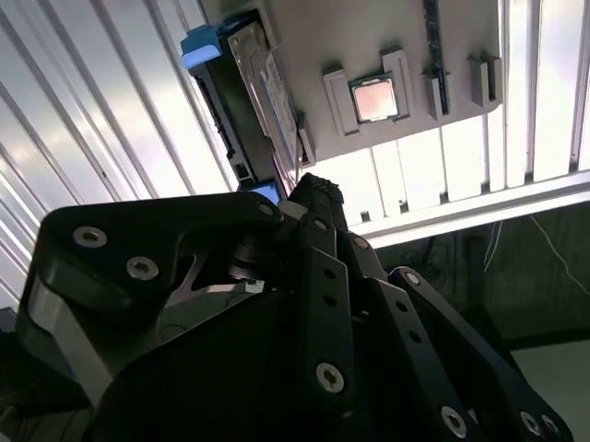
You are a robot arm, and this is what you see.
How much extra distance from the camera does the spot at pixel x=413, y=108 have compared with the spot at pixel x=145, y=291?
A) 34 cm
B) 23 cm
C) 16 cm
B)
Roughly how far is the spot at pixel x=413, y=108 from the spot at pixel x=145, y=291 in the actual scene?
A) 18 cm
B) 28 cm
B)
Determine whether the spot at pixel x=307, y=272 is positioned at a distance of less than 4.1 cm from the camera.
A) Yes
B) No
B)
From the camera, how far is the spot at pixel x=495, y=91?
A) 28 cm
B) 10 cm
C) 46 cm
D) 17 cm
A)
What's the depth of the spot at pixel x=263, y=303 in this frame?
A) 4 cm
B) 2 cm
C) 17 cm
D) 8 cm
D)
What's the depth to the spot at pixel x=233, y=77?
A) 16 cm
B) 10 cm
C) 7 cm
A)
